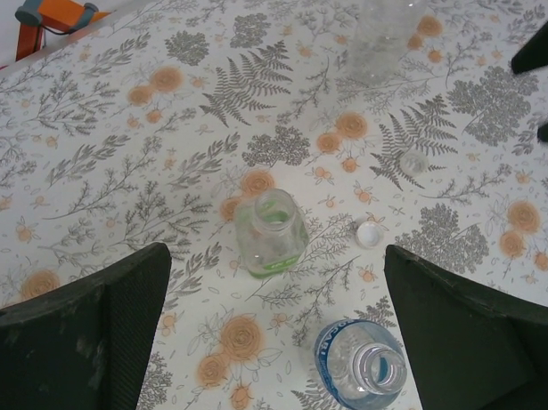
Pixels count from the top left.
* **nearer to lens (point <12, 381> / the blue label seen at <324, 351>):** Point <12, 381>
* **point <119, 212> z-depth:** 40.2 centimetres
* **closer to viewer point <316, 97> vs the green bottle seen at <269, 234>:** The green bottle seen at <269, 234>
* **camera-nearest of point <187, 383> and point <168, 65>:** Point <187, 383>
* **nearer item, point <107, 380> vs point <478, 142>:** Point <107, 380>
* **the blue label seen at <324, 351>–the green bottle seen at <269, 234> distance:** 9.7 centimetres
